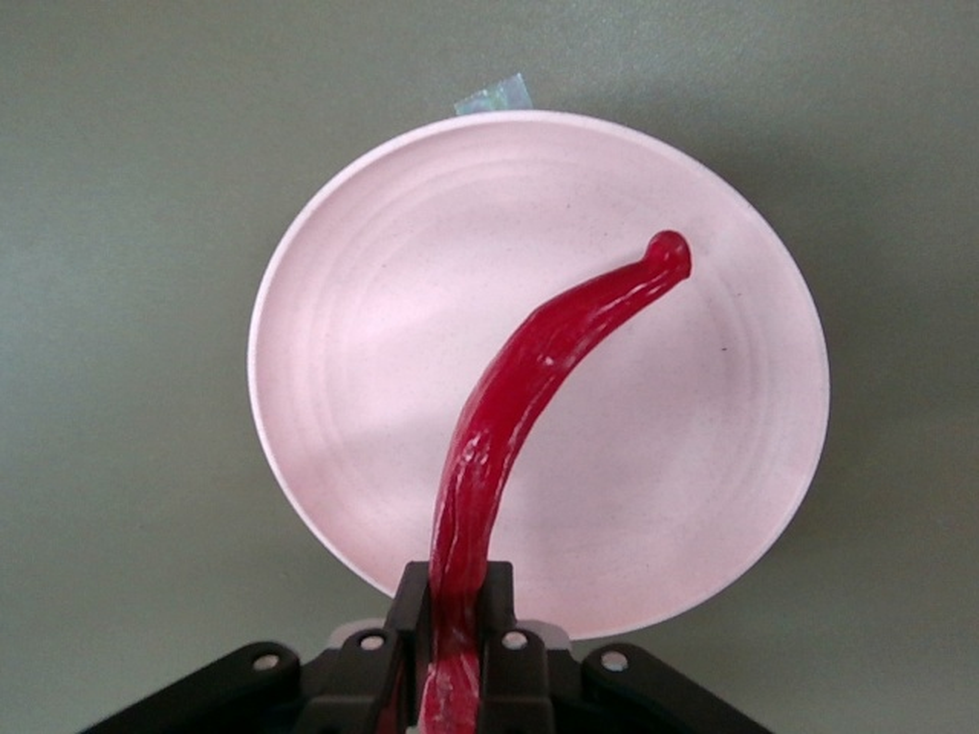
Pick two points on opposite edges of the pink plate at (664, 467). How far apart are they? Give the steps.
Real size: about 20.0 cm
Edge pixels: (257, 300), (824, 435)
Size in the image = sqrt((824 - 257)^2 + (435 - 300)^2) = 583 px
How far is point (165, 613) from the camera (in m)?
0.316
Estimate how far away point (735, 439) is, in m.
0.218
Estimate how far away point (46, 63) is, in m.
0.214
